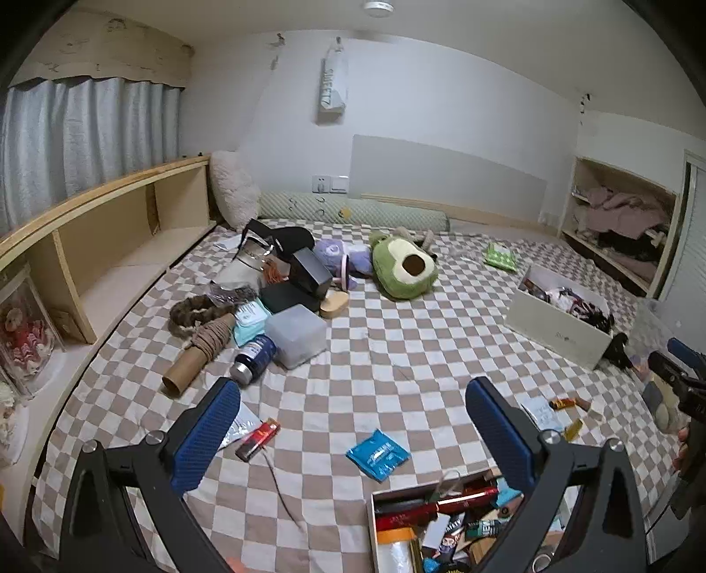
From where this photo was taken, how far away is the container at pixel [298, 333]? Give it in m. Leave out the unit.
0.474
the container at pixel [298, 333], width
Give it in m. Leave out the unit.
0.102
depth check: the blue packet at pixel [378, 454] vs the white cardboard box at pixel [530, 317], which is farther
white cardboard box
